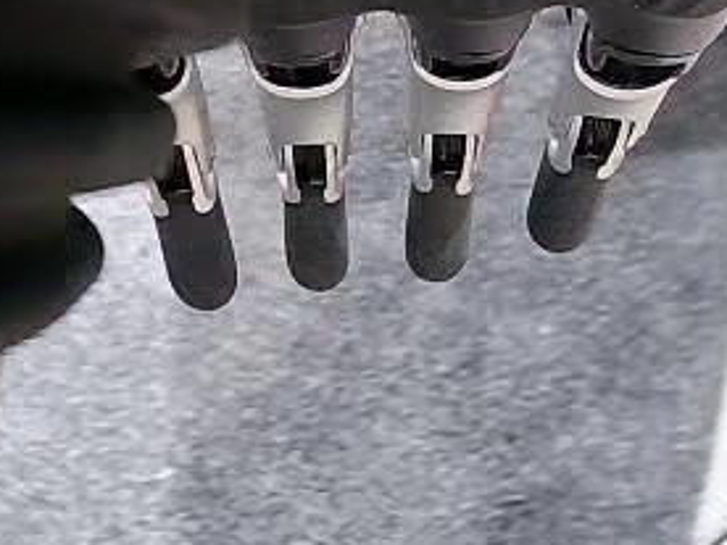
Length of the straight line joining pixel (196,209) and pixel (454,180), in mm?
Around 50 millimeters.
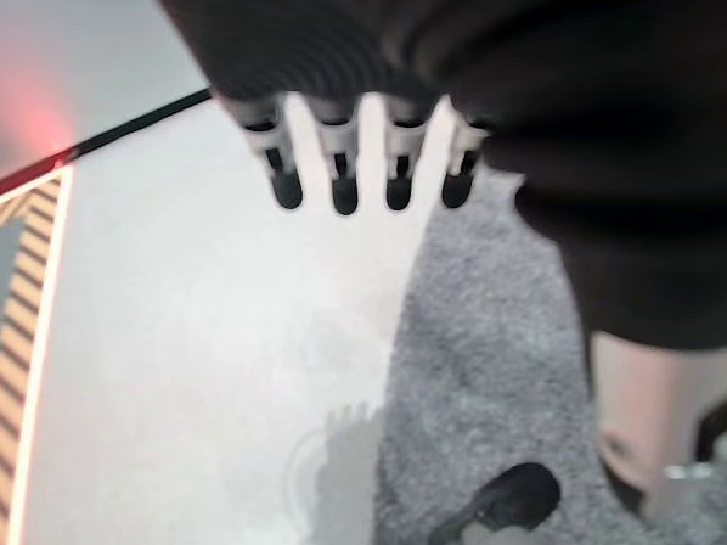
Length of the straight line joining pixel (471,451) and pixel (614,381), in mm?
Around 511 millimeters.
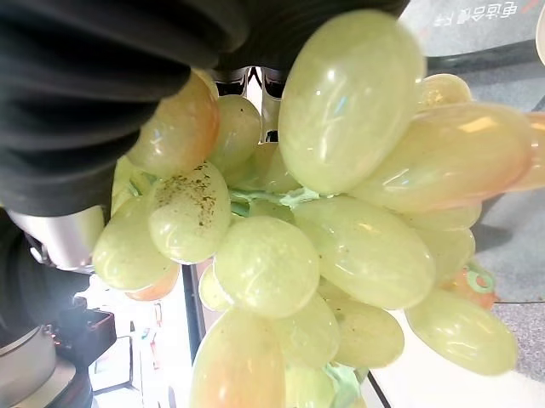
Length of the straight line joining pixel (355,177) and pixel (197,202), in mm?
Around 40 millimeters.
